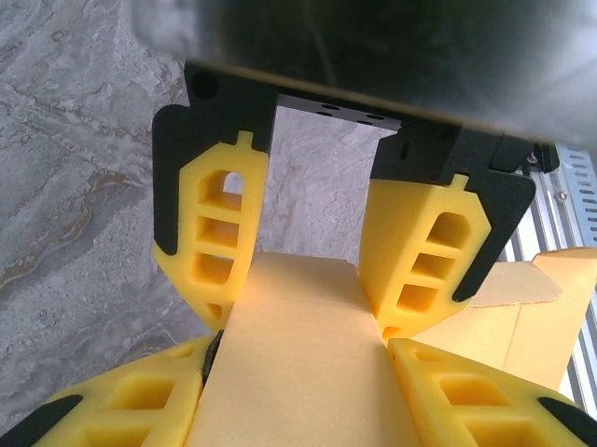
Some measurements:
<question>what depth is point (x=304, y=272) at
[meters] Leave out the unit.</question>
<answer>0.125</answer>
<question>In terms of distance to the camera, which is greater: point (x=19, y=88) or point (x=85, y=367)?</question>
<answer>point (x=19, y=88)</answer>
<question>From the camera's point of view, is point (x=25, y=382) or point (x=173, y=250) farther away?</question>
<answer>point (x=25, y=382)</answer>
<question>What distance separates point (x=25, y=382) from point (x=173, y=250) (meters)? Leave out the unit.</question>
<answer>0.255</answer>
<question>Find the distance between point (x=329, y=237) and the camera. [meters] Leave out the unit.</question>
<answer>0.333</answer>
